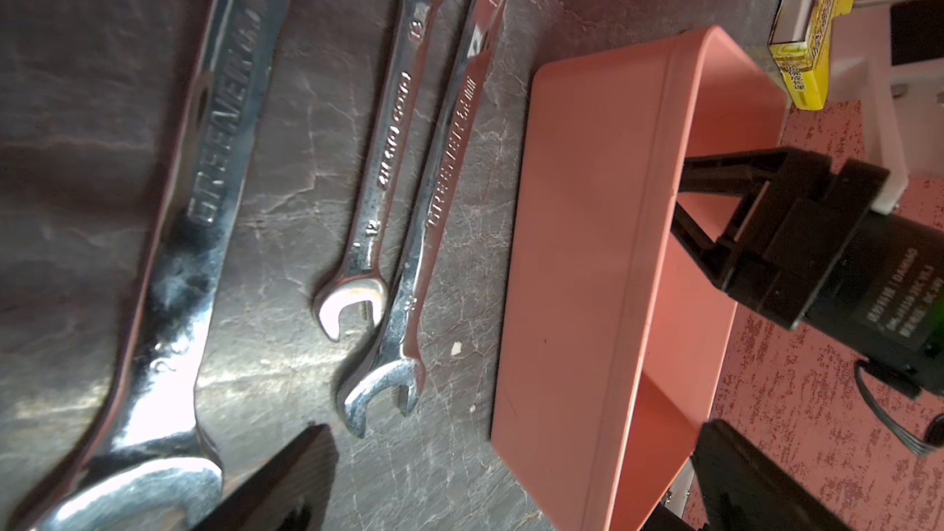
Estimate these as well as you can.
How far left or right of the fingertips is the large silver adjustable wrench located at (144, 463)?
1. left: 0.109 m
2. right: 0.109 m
1
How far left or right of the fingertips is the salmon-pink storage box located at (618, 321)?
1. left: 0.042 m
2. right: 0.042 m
2
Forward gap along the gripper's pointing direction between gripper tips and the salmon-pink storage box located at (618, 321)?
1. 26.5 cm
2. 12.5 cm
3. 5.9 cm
3
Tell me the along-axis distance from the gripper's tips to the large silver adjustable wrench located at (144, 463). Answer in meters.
0.007 m
